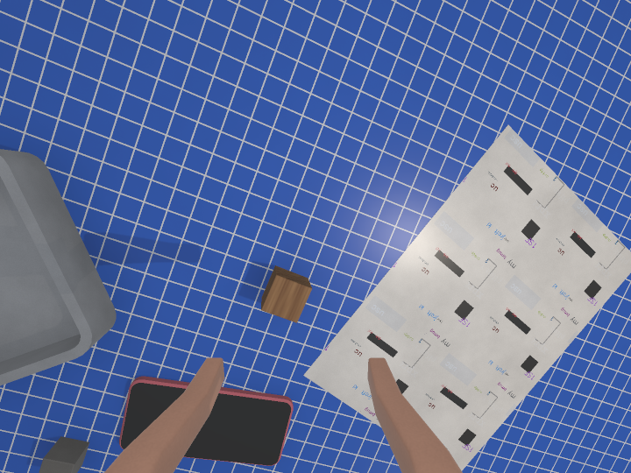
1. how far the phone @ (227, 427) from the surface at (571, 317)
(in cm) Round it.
36 cm
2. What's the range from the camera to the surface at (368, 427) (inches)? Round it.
13 in
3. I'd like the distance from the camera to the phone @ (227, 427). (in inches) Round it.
12 in
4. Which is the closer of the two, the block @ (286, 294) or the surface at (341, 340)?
The block @ (286, 294)
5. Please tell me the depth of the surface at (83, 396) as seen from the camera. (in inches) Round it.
11 in
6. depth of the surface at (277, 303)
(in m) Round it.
0.27 m
